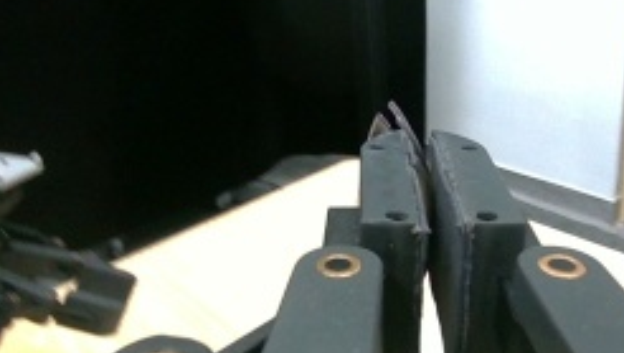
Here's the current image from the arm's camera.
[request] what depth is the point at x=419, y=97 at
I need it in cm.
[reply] 174.4
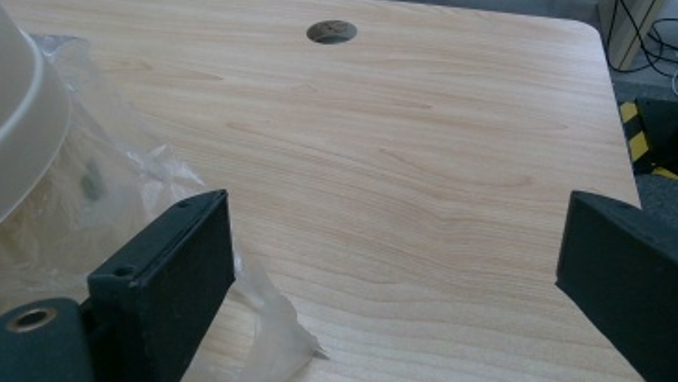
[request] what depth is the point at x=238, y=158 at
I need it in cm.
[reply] 27.4
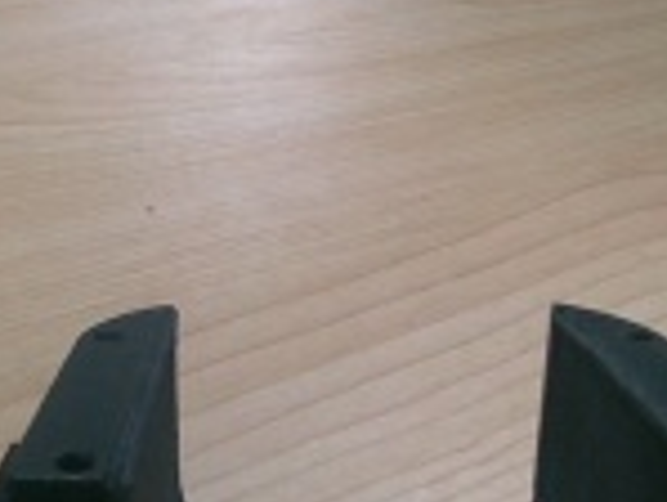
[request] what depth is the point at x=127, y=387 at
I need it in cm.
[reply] 8.6
